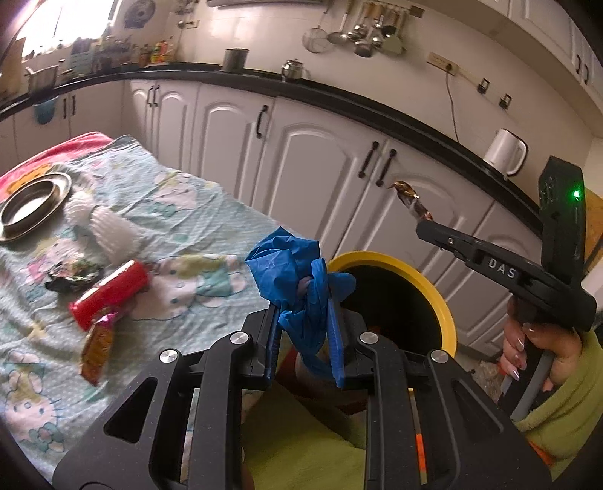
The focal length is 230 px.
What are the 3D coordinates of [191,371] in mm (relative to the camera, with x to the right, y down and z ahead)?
(-37, 44, 63)

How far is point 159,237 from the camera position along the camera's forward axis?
0.810 ft

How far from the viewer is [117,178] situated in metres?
0.302

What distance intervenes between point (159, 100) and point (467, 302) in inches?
67.12

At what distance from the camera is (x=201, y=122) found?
848mm

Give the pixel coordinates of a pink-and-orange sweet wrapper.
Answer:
(99,343)

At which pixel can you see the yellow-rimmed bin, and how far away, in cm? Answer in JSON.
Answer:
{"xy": [433, 290], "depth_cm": 39.5}

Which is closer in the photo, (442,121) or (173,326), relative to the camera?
(173,326)

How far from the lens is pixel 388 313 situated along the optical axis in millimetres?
462

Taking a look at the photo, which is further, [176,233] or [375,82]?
[375,82]

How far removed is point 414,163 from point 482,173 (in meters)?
0.218

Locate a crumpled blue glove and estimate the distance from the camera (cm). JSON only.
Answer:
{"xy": [297, 279], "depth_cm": 10.2}

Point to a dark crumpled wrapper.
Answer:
(73, 277)

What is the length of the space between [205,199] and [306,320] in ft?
0.961

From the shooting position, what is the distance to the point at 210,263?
0.245 m

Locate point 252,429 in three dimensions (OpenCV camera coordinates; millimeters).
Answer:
(-46, 179, 162)

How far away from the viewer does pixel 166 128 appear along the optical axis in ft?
3.126

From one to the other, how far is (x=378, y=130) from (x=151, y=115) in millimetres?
1181

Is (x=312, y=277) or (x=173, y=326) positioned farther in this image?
(x=173, y=326)

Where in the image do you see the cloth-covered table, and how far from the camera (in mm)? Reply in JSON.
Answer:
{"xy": [195, 219], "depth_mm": 295}

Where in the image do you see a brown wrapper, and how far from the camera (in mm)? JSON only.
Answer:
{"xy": [411, 200], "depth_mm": 196}

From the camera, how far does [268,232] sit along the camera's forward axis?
1.048ft

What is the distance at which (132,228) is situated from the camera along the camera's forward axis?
21.3 cm
